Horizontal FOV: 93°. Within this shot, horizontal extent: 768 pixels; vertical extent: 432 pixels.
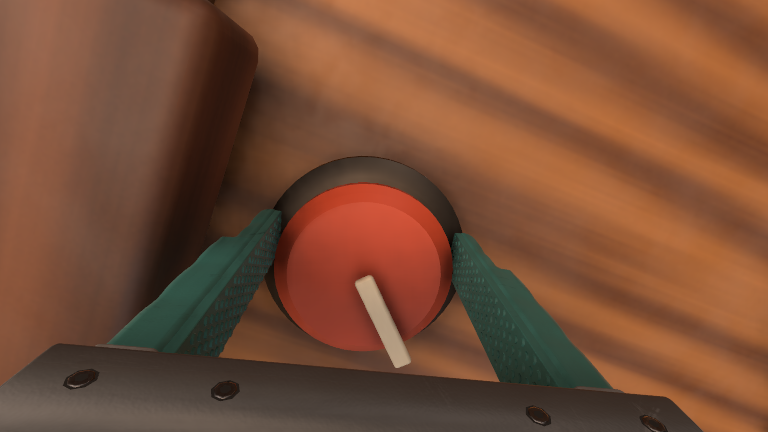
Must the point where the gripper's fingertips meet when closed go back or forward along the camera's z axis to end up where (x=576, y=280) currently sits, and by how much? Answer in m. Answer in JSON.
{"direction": "forward", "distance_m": 0.030}

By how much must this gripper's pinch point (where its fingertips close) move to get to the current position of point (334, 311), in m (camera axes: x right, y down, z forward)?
(-0.017, 0.036, -0.013)

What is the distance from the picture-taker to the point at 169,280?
152mm

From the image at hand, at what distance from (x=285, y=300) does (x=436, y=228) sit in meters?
0.089

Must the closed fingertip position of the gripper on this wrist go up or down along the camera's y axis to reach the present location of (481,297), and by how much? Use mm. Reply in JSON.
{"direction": "down", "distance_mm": 20}

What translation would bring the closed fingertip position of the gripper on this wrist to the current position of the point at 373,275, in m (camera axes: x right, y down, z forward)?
(0.004, 0.017, -0.016)

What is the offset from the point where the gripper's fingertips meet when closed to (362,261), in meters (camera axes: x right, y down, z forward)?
(-0.002, 0.009, -0.018)

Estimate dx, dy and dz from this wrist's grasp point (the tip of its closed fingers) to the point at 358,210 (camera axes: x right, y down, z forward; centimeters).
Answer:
(-0.3, -1.7, -2.5)

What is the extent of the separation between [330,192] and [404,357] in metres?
0.095

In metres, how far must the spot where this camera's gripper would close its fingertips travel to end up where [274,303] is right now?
0.075

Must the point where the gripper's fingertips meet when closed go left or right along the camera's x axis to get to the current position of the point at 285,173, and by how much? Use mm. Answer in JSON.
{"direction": "left", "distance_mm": 47}

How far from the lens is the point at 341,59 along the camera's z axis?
0.199 meters

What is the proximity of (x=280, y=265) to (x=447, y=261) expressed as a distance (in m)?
0.088

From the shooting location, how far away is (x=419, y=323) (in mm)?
200

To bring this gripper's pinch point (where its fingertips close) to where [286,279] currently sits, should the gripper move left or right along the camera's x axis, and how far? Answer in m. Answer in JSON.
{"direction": "left", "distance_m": 0.041}

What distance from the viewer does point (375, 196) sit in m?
0.184

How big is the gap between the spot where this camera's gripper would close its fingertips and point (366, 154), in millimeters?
50

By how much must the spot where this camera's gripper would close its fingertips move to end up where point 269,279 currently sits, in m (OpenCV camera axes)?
(-0.058, 0.023, 0.008)

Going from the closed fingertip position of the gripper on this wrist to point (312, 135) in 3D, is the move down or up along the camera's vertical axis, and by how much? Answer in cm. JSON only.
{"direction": "up", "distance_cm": 6.0}

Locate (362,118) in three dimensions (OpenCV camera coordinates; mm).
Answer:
(-12, -55, 206)
